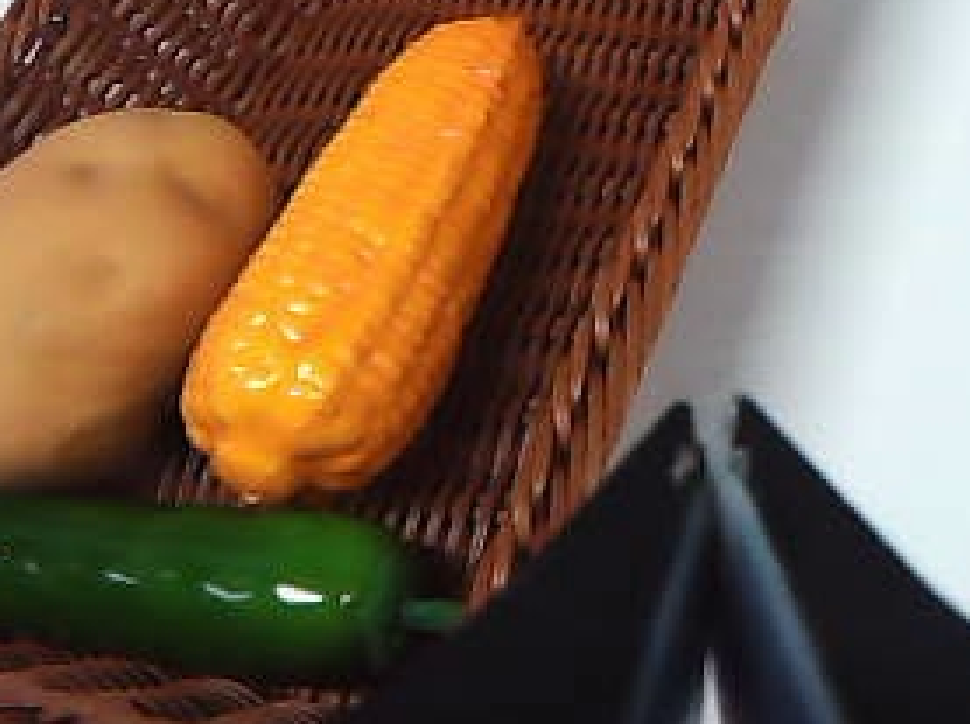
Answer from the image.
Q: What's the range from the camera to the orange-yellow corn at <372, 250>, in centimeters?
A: Maybe 32.4 centimeters.
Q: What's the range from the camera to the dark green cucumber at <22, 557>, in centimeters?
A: Maybe 30.8 centimeters.
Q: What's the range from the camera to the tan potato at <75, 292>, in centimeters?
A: Maybe 32.5 centimeters.
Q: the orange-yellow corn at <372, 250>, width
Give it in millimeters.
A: Probably around 46 millimeters.
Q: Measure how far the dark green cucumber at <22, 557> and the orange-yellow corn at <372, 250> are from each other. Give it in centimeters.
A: About 8.8 centimeters, straight-line.
